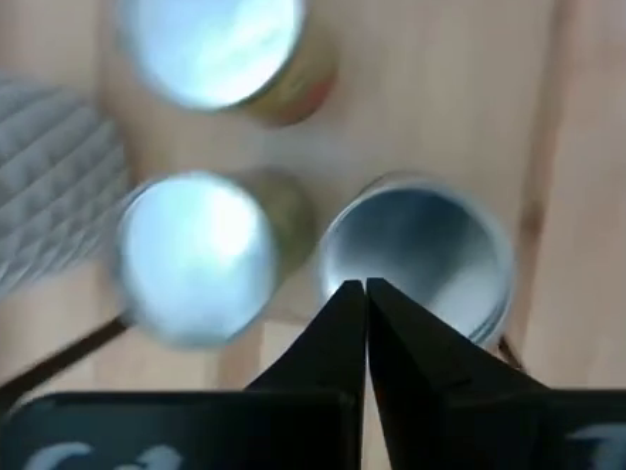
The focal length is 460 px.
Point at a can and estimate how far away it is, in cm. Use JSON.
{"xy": [217, 230], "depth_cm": 17.2}
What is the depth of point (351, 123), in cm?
29.4
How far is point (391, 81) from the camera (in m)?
0.287
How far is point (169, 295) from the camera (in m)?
0.178
